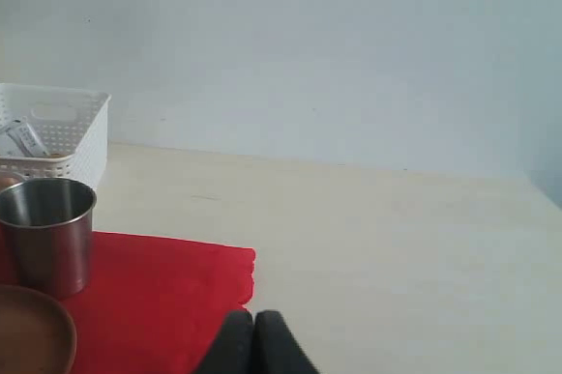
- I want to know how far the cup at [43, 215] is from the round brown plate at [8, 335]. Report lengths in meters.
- 0.109 m or so.
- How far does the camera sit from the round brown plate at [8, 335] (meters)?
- The camera is 0.349 m from the round brown plate at [8, 335].
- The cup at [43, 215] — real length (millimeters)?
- 92 mm end to end.
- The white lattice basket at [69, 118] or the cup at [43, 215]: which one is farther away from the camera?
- The white lattice basket.
